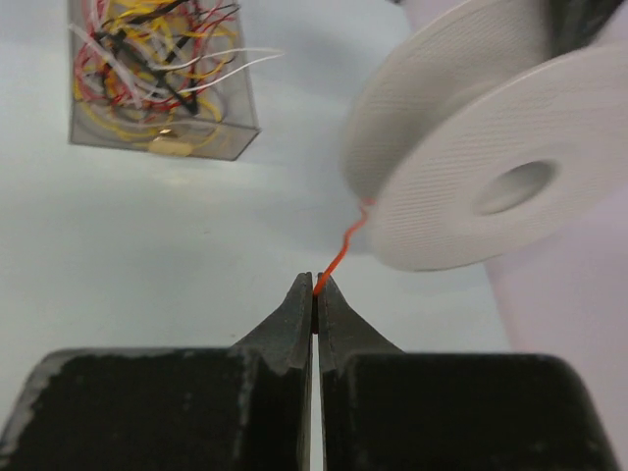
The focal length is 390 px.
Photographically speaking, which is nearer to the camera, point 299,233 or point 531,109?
point 531,109

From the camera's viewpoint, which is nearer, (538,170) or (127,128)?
(538,170)

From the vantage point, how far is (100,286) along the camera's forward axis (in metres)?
0.317

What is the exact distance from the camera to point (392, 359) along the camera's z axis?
0.111 feet

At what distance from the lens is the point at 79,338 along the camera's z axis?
29.8 centimetres

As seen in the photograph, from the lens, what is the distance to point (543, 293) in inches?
22.76

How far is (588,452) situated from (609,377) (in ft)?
2.088

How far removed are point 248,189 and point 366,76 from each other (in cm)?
32.6

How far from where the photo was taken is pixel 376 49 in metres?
0.663

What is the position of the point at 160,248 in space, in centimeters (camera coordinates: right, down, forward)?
(-14.6, 1.0, 35.4)

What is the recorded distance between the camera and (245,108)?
1.508ft

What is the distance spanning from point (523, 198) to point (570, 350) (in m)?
0.404

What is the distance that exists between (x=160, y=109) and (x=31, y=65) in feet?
0.368

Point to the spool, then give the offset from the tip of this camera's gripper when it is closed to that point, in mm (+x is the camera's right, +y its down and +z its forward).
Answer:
(492, 177), offset (104, -53, 77)

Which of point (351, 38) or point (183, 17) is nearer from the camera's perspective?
point (183, 17)

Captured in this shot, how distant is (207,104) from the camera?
413mm

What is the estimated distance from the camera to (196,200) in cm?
38.8

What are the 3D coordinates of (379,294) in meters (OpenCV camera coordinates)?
(0.077, 0.072, 0.487)
